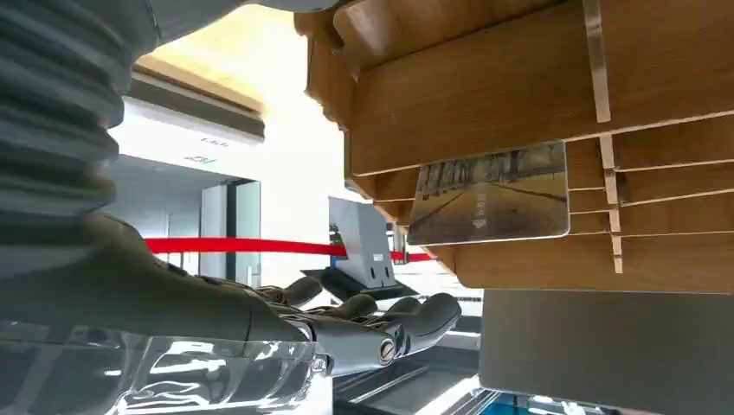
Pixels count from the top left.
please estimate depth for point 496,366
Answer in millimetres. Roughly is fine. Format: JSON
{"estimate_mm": 314}
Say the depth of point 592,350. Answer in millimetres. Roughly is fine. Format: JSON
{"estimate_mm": 283}
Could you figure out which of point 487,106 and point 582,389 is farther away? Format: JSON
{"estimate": "point 582,389"}
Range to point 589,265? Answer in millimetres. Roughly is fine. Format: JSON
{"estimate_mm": 223}
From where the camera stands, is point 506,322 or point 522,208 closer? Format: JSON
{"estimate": "point 522,208"}
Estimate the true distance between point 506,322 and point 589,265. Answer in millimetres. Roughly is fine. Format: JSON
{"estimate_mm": 116}
